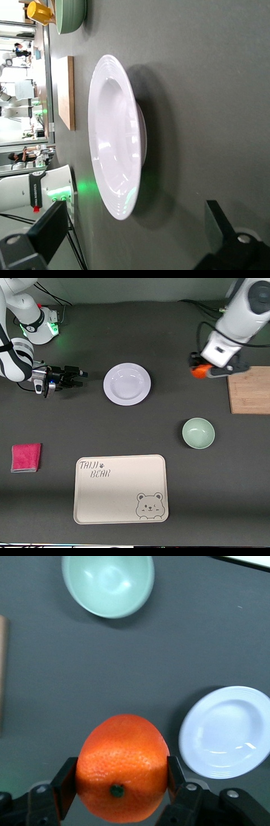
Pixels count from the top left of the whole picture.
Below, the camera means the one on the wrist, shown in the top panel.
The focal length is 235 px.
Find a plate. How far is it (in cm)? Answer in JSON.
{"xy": [115, 137], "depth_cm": 36.7}
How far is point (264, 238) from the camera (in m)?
0.146
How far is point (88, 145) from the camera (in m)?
0.595
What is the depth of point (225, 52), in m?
0.169
